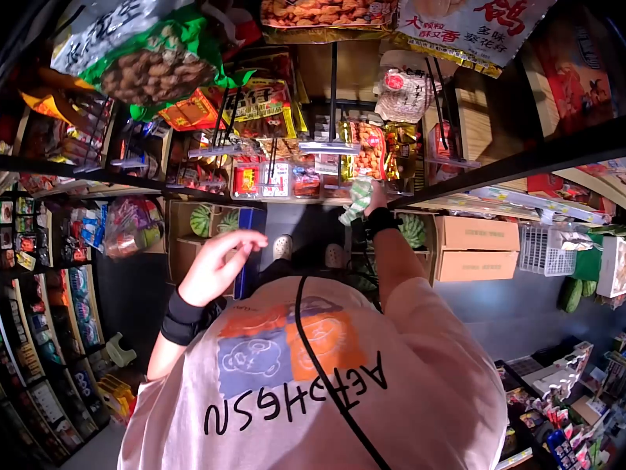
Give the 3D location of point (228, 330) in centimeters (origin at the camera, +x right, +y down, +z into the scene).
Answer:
(-10.6, 11.8, 27.1)

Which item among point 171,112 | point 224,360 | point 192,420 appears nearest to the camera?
point 192,420

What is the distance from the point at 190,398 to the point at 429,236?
4.186 ft

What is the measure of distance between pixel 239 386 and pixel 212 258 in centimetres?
16.3

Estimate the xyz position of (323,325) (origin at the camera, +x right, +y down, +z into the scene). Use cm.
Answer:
(1.2, 9.9, 25.3)

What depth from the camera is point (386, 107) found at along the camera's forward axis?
1.741 ft

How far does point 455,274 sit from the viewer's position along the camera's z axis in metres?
1.076

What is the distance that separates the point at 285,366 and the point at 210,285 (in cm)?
14.9

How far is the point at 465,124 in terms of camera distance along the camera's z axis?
1.333 feet

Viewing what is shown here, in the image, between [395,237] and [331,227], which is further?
[331,227]

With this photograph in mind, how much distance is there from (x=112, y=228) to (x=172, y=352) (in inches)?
40.17

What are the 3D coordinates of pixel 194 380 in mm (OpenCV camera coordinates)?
(-127, 154, 199)

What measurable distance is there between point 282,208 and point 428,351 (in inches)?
49.86

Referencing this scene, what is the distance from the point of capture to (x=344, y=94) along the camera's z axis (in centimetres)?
66.2

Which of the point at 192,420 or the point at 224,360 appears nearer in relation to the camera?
the point at 192,420

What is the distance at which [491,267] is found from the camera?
3.450ft

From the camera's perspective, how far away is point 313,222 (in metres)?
1.423

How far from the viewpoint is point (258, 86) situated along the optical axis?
36.4cm

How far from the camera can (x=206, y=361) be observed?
0.732 ft

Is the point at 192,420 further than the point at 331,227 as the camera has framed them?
No

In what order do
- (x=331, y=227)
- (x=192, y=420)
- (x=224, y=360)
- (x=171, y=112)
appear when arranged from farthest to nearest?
(x=331, y=227) > (x=171, y=112) > (x=224, y=360) > (x=192, y=420)

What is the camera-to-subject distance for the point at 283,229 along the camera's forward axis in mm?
1418

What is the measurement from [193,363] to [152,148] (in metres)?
0.735
